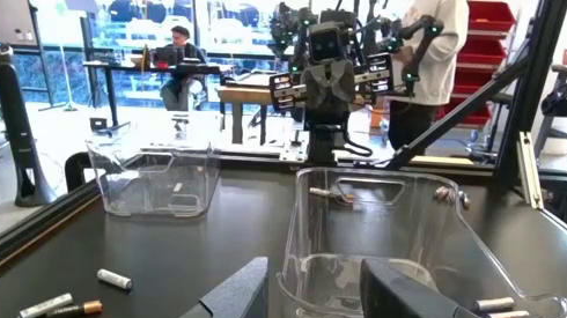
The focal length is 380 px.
Q: Right or left: which way to slide the gripper toward the black-and-copper battery at pixel 76,311?
A: left
Q: Tell me which way, left or right, the TCP should go for the white battery at pixel 36,311.
A: left
Q: Robot self-check: advance 10cm in gripper direction; still short of the black-and-copper battery at pixel 76,311? Write 1 for yes and 0 for no.
A: 1
Q: How far past the fingertips, in the pointing direction, is the white battery at pixel 36,311 in cm? Roughly is fine. Digits only.
A: 18
